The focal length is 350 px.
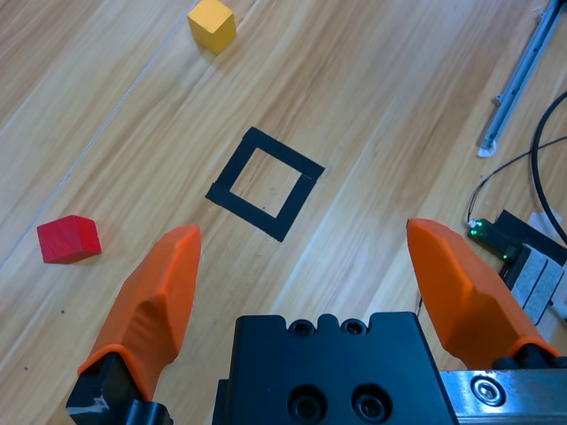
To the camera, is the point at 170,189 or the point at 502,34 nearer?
the point at 170,189

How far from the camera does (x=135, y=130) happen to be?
16.43 inches

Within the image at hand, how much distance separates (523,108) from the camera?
16.82 inches

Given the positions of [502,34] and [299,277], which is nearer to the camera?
[299,277]

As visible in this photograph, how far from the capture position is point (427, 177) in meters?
0.410

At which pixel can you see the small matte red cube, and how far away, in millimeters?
(68, 239), 353 millimeters

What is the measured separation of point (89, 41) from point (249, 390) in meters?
0.510

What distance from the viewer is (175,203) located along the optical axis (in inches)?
15.82

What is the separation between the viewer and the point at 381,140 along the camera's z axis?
418 mm

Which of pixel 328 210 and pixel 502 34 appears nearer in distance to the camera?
pixel 328 210

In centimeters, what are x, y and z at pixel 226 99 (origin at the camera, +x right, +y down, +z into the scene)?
(-6.9, -14.2, 42.6)

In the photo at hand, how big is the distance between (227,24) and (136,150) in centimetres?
18.4

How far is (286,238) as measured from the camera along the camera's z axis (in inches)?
15.58

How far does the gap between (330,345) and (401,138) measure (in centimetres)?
39.0

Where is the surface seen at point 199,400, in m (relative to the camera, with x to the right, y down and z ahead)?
(-0.087, 0.195, 0.364)

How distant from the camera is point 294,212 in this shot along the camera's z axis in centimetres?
40.1

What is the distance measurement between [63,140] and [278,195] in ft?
0.876

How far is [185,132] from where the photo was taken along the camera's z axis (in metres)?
0.417
